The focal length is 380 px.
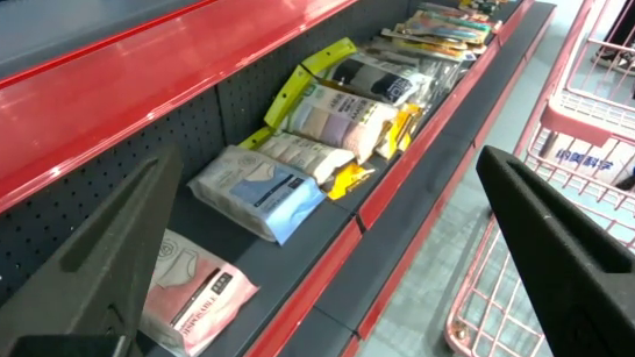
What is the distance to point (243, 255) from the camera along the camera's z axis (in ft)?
1.91

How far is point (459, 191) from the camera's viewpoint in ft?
4.55

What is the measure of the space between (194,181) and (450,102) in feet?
2.02

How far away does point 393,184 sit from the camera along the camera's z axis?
73.2 cm

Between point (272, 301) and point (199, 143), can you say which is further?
point (199, 143)

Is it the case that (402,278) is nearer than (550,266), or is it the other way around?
(550,266)

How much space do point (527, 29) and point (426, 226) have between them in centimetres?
153.8

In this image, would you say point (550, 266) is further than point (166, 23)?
No

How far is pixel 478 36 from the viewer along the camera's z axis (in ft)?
3.56

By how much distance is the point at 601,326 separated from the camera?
8.0 cm

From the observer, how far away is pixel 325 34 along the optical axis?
35.74 inches

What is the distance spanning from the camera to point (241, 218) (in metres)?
0.61

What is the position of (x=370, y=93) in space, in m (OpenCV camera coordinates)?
(0.103, -0.167, 0.754)

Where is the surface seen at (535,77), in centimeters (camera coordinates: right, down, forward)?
(108.4, -50.4, 193.3)

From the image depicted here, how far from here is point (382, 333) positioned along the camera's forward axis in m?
1.03

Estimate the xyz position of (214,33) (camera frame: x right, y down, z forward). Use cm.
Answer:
(-5.6, -7.8, 20.3)

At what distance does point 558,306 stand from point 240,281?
1.503 feet

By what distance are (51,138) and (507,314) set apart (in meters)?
1.17

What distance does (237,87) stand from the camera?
746 millimetres

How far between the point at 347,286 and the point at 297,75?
541 millimetres

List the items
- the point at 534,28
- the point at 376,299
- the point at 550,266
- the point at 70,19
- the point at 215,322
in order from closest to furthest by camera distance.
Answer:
1. the point at 550,266
2. the point at 70,19
3. the point at 215,322
4. the point at 376,299
5. the point at 534,28

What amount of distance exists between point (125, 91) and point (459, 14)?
4.333 ft

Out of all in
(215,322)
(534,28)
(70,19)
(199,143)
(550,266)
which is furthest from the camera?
(534,28)
